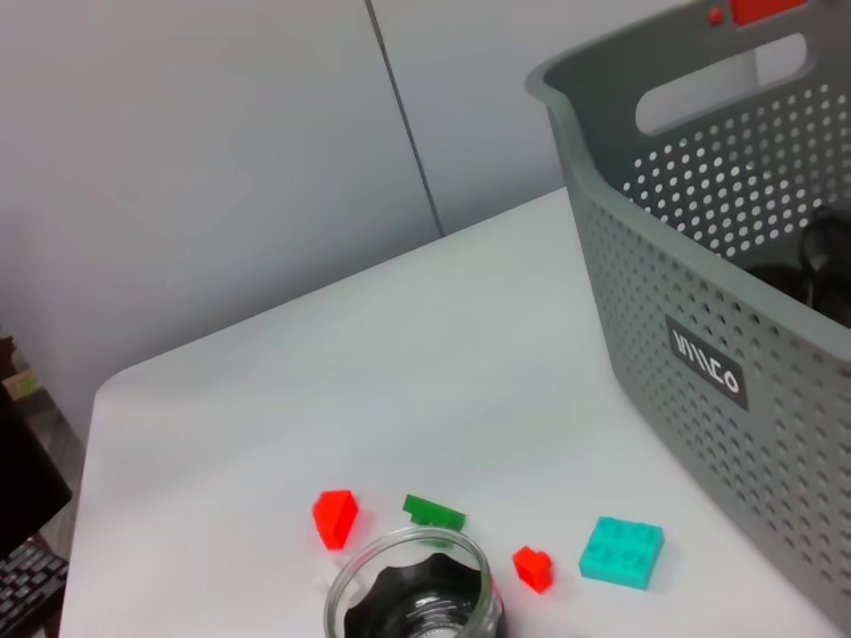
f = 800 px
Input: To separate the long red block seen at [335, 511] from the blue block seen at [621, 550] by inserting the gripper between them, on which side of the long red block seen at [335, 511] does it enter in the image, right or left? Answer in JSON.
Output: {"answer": "right"}
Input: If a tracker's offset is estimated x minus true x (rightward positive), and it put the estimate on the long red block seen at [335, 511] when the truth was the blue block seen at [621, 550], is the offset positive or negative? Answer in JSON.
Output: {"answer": "negative"}
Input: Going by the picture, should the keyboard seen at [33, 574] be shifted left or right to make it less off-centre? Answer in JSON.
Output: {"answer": "right"}
